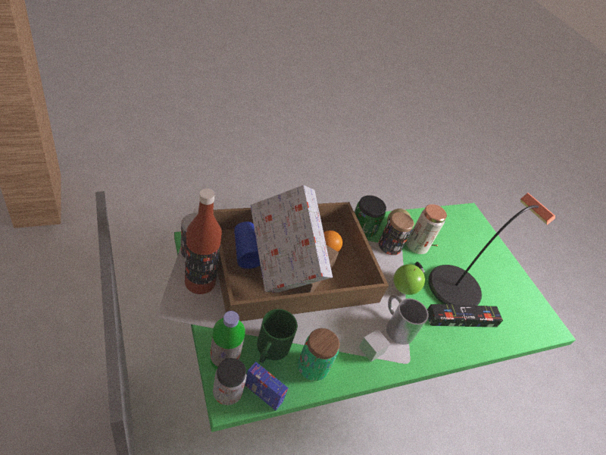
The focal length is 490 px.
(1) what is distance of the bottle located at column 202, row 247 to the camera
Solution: around 1.06 m
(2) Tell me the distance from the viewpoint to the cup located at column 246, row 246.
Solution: around 1.18 m
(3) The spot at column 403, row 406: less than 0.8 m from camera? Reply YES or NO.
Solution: NO
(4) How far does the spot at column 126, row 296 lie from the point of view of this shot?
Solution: around 2.04 m
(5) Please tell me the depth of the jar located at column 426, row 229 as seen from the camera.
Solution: around 1.35 m
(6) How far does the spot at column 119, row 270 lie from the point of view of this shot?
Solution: around 2.13 m
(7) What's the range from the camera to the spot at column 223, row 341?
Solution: around 0.98 m
